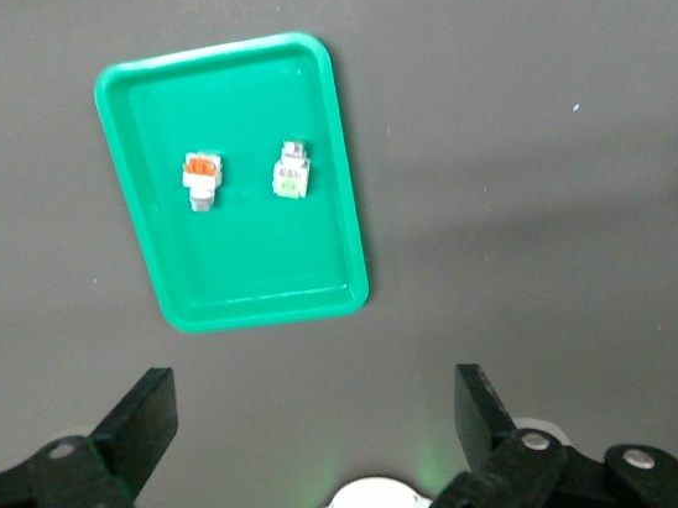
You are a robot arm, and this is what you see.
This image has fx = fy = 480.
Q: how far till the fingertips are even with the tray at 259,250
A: 437 mm.
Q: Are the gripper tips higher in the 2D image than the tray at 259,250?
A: No.
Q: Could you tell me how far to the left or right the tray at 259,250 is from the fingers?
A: Left by 101 mm.
